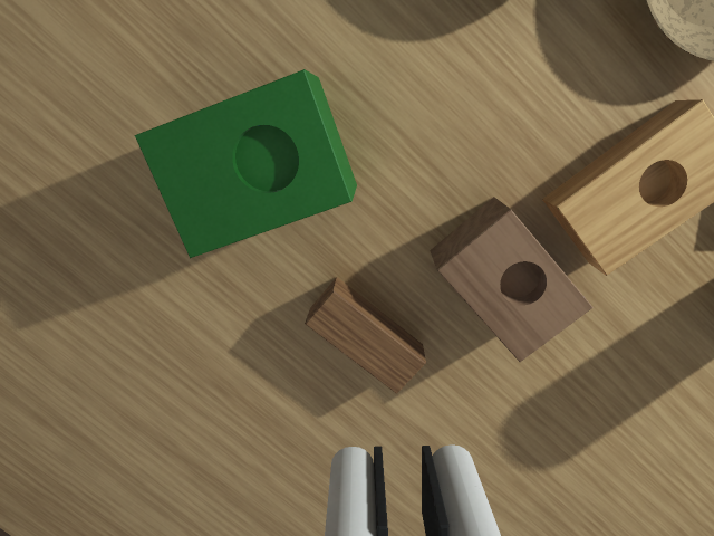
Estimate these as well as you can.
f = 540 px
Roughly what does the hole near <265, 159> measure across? Approximately 2.9 cm
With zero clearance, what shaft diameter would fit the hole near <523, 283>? Approximately 2.2 cm
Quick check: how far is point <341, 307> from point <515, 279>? Approximately 8.9 cm
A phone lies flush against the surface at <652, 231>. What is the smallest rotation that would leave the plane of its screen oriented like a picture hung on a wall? Approximately 90 degrees
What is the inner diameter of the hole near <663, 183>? Approximately 2.2 cm
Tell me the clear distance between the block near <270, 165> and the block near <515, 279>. Approximately 5.3 cm
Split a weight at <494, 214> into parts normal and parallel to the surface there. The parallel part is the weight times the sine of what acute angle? Approximately 89 degrees
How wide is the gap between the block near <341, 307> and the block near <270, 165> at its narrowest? Approximately 4.4 cm
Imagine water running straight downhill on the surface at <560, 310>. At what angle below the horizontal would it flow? Approximately 0 degrees
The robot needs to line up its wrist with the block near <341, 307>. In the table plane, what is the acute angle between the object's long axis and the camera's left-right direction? Approximately 39 degrees
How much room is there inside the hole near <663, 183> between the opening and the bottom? Approximately 1.5 cm
